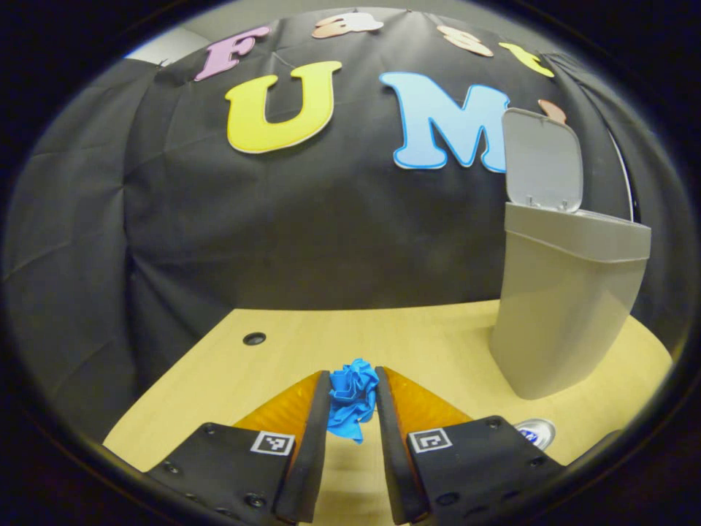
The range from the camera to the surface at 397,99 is 43 cm.
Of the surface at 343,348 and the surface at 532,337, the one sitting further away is the surface at 343,348.
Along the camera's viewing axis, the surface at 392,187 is 50 cm out.
